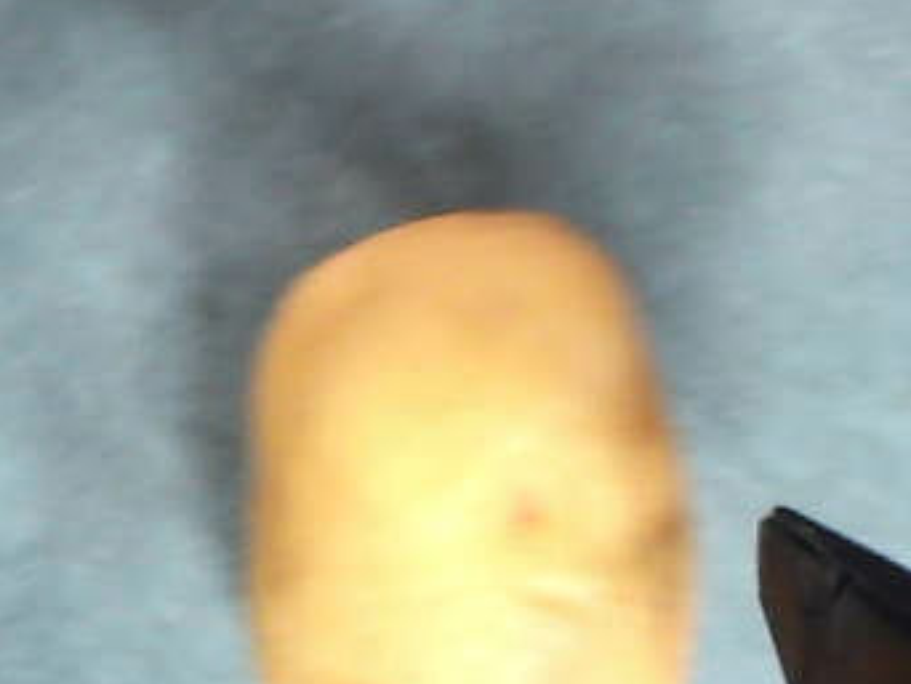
The straight-line distance between the gripper tips and the potato is 0.014 m.
